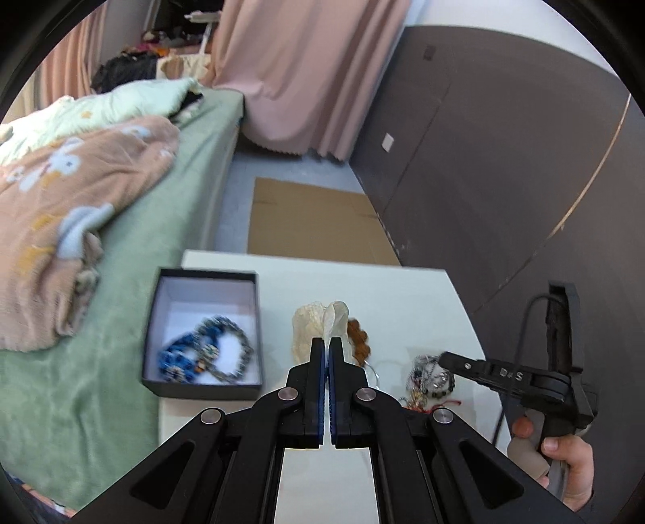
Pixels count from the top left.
I'd like to know the distance between the white tabletop at [403, 298] and the dark brown wall at [504, 161]. Answer in metres.
0.625 meters
Camera distance of pixel [356, 86]? Answer in metres.
1.144 meters
Which is further off, pixel [236, 360] or pixel [525, 351]?
pixel [525, 351]
How distant is the green sheet at [121, 363] from the black box at [204, 387]? Answer in metres.
0.119 meters
Quick check: how far is pixel [330, 478] from pixel [256, 99]? Answer in metres.
1.514 meters
